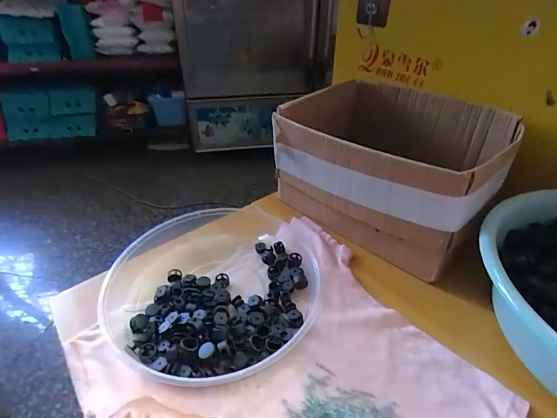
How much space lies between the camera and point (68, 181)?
57.80 inches

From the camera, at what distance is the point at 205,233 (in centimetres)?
49.7

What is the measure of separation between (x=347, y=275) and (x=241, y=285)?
0.427 ft

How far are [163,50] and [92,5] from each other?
27.7cm

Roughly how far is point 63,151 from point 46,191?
0.666 feet

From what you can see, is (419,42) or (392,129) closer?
(419,42)

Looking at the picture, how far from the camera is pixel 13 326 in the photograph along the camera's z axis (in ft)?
3.187

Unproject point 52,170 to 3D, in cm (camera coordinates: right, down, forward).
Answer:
(-99.0, -16.8, 148.5)

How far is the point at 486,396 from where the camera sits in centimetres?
30.2

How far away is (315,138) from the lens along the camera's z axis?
16.29 inches

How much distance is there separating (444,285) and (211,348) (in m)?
0.280

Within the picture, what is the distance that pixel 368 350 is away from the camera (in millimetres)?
341

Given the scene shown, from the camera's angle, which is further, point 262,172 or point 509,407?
point 262,172

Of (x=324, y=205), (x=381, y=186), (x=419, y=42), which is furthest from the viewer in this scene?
(x=419, y=42)

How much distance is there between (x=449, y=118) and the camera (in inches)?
20.42

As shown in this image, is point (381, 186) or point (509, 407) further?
point (381, 186)

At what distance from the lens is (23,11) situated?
48.29 inches

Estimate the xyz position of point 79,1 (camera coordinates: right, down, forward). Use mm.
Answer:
(-738, -767, 1257)

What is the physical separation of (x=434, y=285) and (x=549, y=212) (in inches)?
6.12

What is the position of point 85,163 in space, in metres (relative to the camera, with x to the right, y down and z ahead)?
(-0.865, -0.202, 1.517)

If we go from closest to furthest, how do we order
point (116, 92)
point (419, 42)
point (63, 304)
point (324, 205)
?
point (324, 205)
point (419, 42)
point (63, 304)
point (116, 92)

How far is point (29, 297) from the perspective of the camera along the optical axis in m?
1.061

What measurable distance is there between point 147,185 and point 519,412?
4.942 ft
